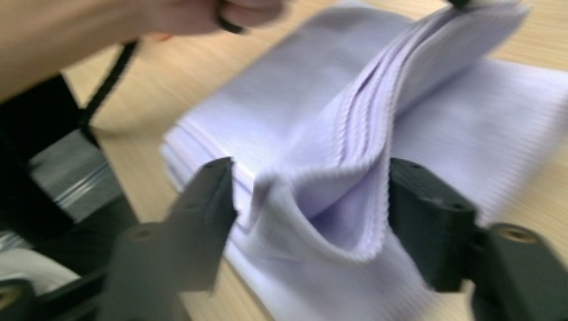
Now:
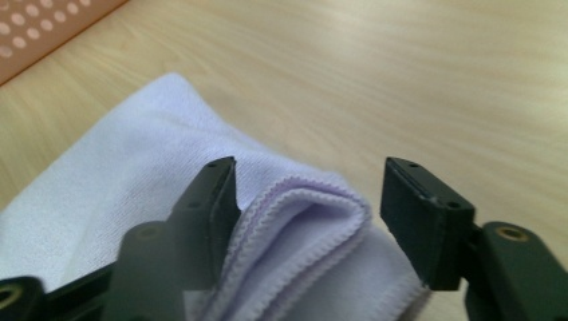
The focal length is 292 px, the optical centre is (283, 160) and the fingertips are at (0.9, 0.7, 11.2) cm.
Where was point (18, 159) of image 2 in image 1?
[206, 76]
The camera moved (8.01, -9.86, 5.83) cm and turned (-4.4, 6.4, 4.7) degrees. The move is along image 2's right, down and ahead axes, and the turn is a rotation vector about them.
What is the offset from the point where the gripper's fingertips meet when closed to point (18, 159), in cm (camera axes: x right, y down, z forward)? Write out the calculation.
In image 1: (206, 76)
Lens distortion: small
Without the rotation = (206, 76) rotated by (4.4, -6.4, -4.7) degrees = (159, 56)
Disparity in x = 159 − 18 = 141 px
Pixels from centre = 159 − 283 = -124 px
Depth = (focal length × move right − pixels from centre × move ahead) / disparity = (292 × 8.01 − (-124) × 5.83) / 141 = (2338.92 − (-722.92)) / 141 = 3061.84 / 141 = 21.7 cm
Right of the camera ≈ -19.9 cm
Down from the camera ≈ 0.0 cm
Offset = (right, down, depth) − fingertips = (-19.9, 0.0, 21.7) − (0.9, 0.7, 11.2) = (-20.8, -0.7, 10.5) cm
Between the fingers? no
